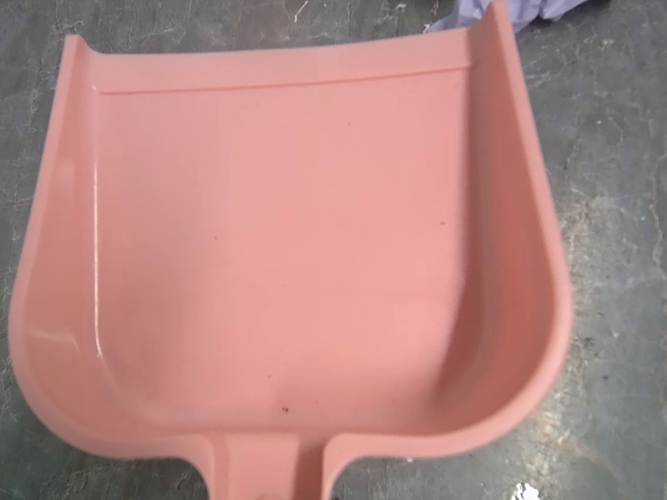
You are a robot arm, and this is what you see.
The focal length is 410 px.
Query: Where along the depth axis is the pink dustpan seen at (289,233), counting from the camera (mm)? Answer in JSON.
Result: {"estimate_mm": 142}
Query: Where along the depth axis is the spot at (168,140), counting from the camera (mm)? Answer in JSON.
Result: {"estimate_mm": 148}
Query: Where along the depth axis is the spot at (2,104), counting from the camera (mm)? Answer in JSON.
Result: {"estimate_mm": 246}
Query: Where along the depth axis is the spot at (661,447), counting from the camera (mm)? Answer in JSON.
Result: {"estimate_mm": 182}
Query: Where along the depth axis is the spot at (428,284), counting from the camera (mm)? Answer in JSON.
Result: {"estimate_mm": 139}
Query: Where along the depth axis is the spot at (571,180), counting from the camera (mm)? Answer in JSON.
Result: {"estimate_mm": 221}
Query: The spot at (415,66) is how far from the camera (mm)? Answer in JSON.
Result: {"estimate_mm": 156}
